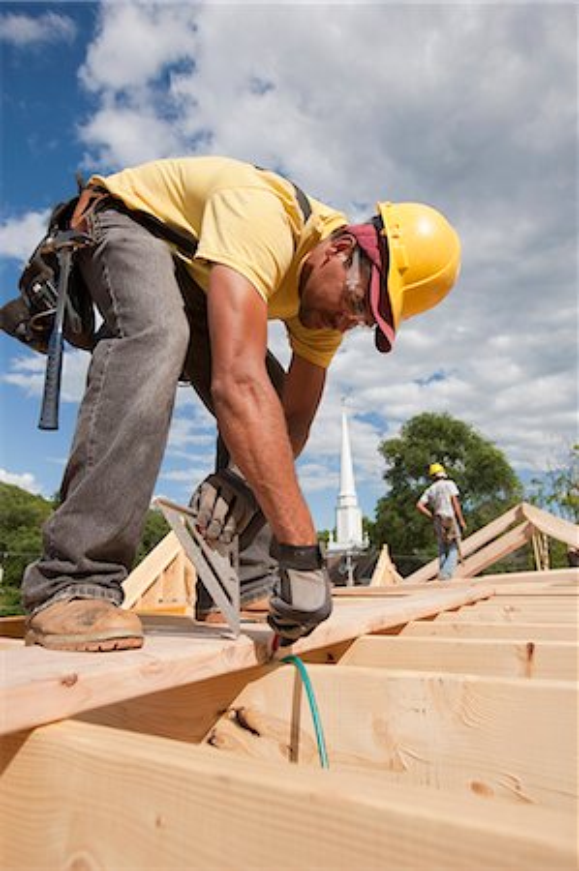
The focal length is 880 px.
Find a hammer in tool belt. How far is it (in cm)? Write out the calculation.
Position in the image: (60, 310)
Opposite edges: (47, 428), (66, 231)
Span in pixels = sqrt((66 - 47)^2 + (428 - 231)^2) = 198 px
Actual span ≈ 39.7 cm
Depth = focal length * actual span / span in pixels = 880 * 39.7 / 198 = 176.4 cm
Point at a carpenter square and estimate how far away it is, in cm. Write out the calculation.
Position in the image: (208, 562)
Opposite edges: (159, 498), (239, 633)
Span in pixels = sqrt((239 - 159)^2 + (633 - 498)^2) = 157 px
Actual span ≈ 27.4 cm
Depth = focal length * actual span / span in pixels = 880 * 27.4 / 157 = 153.6 cm
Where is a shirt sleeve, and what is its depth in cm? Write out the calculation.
Position in the image: (248, 237)
Opposite edges: (215, 194), (279, 283)
Span in pixels = sqrt((279 - 215)^2 + (283 - 194)^2) = 110 px
Actual span ≈ 20.2 cm
Depth = focal length * actual span / span in pixels = 880 * 20.2 / 110 = 161.6 cm
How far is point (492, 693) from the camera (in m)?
1.258
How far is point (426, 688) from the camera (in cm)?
129.1
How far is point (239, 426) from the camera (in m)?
1.493
